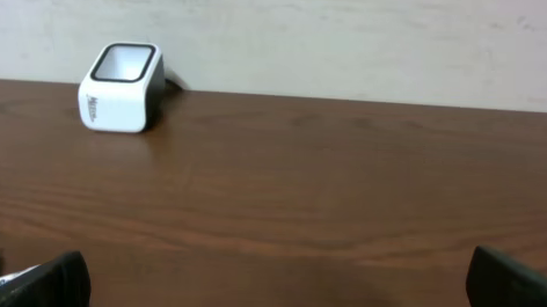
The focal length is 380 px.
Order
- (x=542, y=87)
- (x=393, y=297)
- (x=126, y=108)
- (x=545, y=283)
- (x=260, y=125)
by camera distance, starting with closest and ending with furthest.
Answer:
1. (x=545, y=283)
2. (x=393, y=297)
3. (x=126, y=108)
4. (x=260, y=125)
5. (x=542, y=87)

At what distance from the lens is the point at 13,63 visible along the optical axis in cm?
60.7

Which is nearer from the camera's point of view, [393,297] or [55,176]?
[393,297]

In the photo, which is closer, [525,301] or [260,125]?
[525,301]

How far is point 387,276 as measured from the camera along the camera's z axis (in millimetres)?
301

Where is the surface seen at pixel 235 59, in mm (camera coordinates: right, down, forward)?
(-58, -144, 574)

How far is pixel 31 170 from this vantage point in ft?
1.324

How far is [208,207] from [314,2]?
0.330 meters

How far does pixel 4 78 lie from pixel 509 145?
0.781 meters

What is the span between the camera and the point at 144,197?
374 millimetres

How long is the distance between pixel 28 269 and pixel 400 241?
1.009 ft

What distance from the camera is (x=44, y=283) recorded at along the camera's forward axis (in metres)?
0.078

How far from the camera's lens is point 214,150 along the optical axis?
0.454 meters

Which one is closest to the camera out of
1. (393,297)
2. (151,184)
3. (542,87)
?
(393,297)

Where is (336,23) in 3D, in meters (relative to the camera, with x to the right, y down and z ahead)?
(0.090, -0.185, 0.534)

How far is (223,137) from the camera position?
18.89 inches

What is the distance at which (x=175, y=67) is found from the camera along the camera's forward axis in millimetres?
588

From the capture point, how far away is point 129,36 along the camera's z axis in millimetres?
568

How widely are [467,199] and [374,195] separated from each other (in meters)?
0.096

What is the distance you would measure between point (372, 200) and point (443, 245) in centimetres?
7.7

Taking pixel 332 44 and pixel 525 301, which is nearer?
pixel 525 301

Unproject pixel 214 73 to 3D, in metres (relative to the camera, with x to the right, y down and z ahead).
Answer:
(-0.092, -0.125, 0.587)

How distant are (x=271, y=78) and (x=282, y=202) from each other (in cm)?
26.7
